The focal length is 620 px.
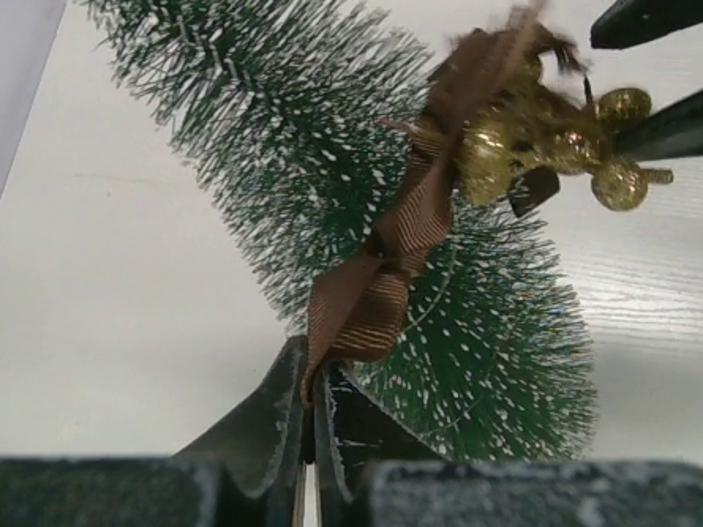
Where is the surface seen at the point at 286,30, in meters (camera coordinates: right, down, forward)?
(-0.018, -0.063, 0.168)

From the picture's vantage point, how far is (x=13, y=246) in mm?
613

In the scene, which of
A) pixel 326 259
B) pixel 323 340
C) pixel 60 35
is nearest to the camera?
pixel 323 340

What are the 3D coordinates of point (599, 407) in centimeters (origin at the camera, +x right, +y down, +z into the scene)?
(17.0, 9.9, 42.9)

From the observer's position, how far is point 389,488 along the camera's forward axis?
0.034 metres

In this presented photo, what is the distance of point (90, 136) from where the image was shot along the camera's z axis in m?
0.626

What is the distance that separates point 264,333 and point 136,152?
239 millimetres

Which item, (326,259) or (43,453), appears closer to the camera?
(326,259)

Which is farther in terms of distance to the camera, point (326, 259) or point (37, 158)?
point (37, 158)

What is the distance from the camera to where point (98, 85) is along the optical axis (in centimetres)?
64.3

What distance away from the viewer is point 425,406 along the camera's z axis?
0.781 feet

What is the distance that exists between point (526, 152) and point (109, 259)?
0.499 metres

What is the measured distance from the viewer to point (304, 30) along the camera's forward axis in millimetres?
170

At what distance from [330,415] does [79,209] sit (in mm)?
580

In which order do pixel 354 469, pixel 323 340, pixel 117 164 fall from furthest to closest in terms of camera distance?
pixel 117 164 → pixel 323 340 → pixel 354 469

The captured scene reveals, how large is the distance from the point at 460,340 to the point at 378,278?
3.97 inches

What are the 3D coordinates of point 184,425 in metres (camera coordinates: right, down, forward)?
(-0.140, 0.136, 0.507)

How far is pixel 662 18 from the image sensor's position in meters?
0.169

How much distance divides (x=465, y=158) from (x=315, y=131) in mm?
48

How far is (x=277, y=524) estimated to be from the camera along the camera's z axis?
0.150 ft

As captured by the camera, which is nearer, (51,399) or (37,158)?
(51,399)

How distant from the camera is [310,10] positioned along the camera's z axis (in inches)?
6.67

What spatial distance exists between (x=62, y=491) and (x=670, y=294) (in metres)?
0.471
